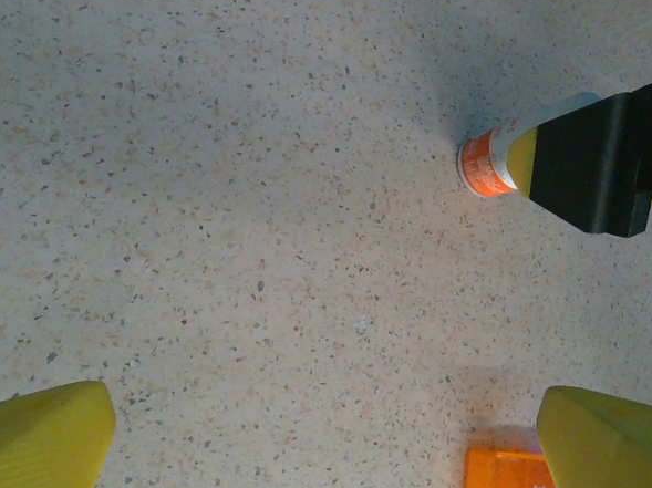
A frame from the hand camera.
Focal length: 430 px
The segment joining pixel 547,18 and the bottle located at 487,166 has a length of 20 cm.
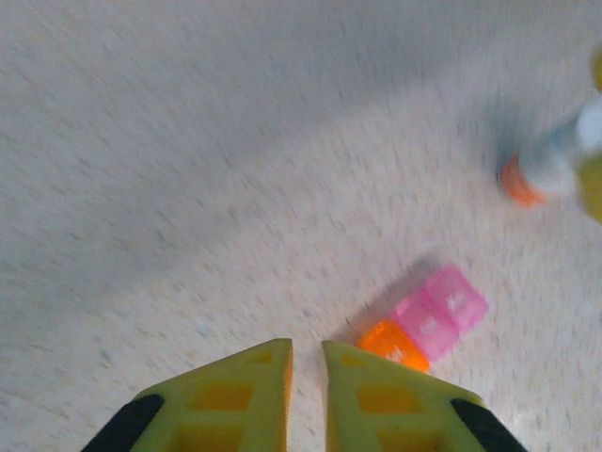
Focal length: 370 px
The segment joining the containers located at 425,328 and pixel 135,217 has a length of 22 cm.
